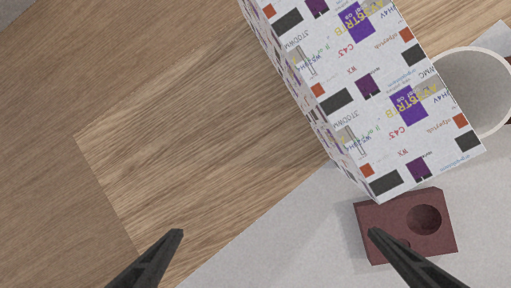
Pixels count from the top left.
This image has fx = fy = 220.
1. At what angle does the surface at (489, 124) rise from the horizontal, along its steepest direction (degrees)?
88
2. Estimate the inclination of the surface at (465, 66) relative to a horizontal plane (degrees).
87
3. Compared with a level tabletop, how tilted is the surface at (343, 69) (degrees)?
0
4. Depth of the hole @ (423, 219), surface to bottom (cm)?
1.5
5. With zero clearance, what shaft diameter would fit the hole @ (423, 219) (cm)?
3.7
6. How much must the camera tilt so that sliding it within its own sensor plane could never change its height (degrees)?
10
